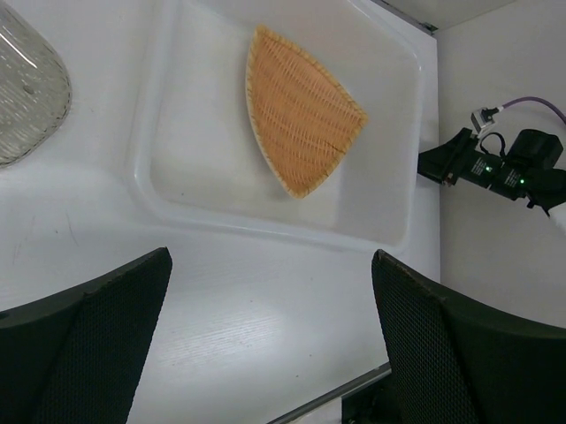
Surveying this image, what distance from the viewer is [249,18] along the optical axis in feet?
1.46

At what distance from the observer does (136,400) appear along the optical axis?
379mm

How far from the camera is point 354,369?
0.62 metres

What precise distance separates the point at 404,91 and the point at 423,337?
50.4 cm

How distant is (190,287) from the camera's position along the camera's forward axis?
1.375 ft

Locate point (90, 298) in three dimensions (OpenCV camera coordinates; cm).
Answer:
(-5.0, 2.2, 9.0)

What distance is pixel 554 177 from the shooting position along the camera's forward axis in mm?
537

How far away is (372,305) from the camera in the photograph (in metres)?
0.65

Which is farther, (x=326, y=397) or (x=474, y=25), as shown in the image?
(x=474, y=25)

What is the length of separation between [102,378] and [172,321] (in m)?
0.33

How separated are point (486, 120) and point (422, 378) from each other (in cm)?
68.4

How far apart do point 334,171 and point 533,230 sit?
45.0cm

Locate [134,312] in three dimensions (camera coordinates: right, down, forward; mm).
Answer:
(-48, 32, 113)

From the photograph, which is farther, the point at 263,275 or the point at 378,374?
the point at 378,374

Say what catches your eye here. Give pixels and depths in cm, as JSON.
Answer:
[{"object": "white plastic bin", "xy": [266, 223], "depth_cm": 33.8}, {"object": "orange-tan plate", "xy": [301, 109], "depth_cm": 50.7}]

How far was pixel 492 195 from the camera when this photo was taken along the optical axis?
0.75 metres

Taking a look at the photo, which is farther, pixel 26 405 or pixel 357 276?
pixel 357 276

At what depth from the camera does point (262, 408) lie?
487mm
